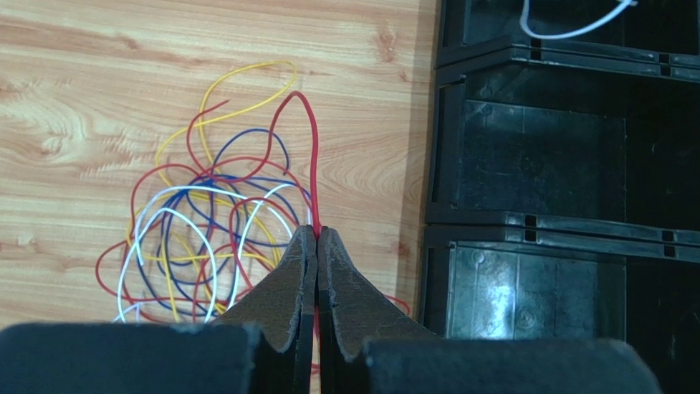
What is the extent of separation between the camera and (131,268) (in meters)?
0.340

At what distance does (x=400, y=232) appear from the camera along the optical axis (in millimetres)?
371

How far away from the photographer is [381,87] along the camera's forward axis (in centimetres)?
38.5

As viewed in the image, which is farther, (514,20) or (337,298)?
(514,20)

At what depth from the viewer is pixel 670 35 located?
35.9 cm

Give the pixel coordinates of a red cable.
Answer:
(314, 150)

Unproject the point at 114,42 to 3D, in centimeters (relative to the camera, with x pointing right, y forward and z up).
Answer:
(-19.1, 36.0, 12.5)

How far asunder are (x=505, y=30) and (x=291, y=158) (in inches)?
8.42

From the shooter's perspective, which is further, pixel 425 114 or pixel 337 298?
pixel 425 114

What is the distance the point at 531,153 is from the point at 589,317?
135 mm

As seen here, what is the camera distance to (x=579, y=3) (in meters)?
0.412

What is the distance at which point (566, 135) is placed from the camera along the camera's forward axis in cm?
39.4

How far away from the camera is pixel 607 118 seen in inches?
15.69

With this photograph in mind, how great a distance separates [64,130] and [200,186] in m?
0.116

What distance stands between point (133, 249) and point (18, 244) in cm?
8.5

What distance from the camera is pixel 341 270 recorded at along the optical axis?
0.105m

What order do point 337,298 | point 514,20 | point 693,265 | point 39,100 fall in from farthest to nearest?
point 514,20 > point 39,100 > point 693,265 > point 337,298

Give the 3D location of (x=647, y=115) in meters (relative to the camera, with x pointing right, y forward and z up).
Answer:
(0.231, 0.373, 0.063)
